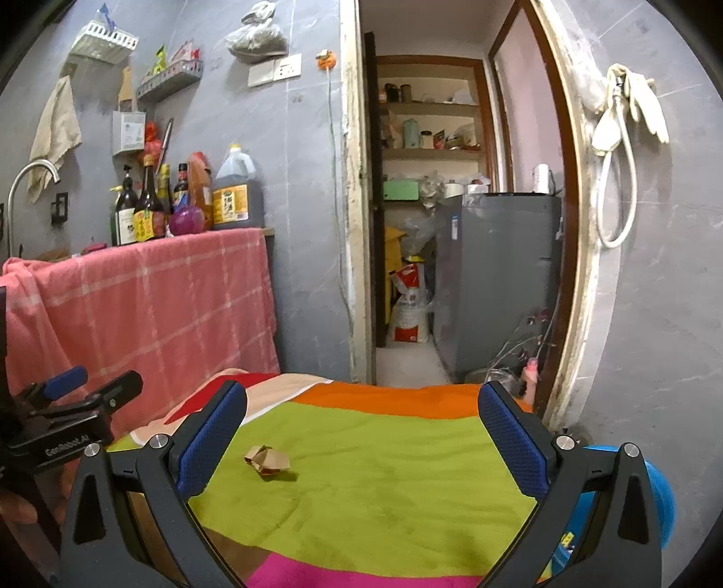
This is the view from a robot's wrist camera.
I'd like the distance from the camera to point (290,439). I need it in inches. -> 11.6 in
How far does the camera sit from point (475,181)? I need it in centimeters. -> 173.4 cm
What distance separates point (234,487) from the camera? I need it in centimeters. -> 21.4 cm
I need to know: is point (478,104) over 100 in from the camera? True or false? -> False
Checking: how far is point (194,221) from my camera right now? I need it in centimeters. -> 52.1 cm
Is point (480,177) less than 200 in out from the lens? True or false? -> True
